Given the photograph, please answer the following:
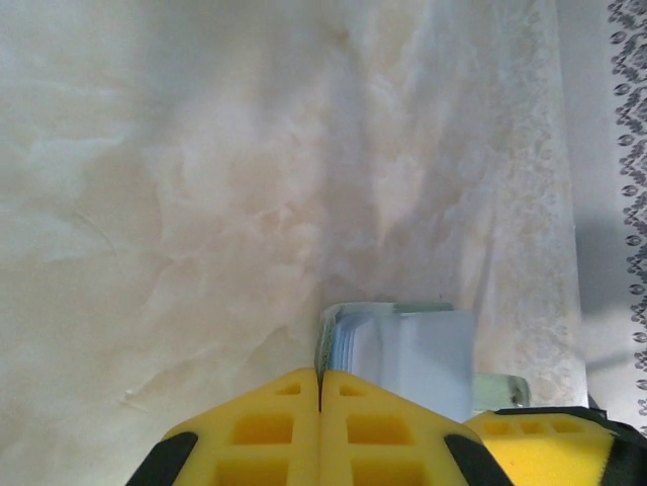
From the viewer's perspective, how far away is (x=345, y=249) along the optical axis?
16.6cm

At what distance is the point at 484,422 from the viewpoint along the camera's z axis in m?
0.154

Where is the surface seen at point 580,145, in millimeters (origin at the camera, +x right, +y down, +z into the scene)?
(334, -128, 497)

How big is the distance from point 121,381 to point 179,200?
0.051m

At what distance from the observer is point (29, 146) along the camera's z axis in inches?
3.56

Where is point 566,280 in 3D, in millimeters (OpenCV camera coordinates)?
(261, 36, 412)

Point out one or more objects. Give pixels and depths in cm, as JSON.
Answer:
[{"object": "card holder", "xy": [404, 349], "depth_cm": 19.0}]

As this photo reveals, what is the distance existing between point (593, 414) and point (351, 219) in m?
0.123

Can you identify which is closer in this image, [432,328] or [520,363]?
[432,328]

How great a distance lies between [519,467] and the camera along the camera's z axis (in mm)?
140

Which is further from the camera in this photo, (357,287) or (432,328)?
(432,328)

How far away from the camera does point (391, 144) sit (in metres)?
0.194

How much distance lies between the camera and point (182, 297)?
0.115m

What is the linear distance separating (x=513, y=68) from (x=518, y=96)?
0.023 meters

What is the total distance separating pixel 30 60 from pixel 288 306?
100mm

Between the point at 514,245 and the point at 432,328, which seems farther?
the point at 514,245

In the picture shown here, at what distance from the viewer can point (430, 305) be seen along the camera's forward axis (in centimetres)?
21.3

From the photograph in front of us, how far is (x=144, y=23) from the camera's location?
0.110 metres
